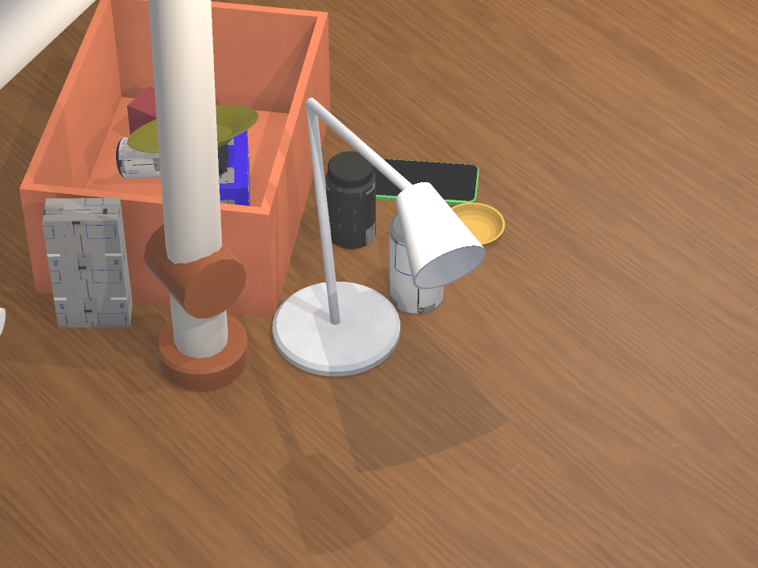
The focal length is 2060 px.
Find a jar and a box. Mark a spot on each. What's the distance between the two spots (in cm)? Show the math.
Jar: pixel (351, 199), depth ≈ 254.6 cm
Box: pixel (88, 262), depth ≈ 243.5 cm
Difference in the image plane ≈ 31.9 cm
Depth difference = 254.6 − 243.5 = 11.1 cm
Straight-line distance = √(difference in the image plane² + depth difference²) = √(31.9² + 11.1²) = 33.8 cm
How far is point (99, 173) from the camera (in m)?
2.71
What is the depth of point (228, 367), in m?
2.42
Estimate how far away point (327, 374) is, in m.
2.44
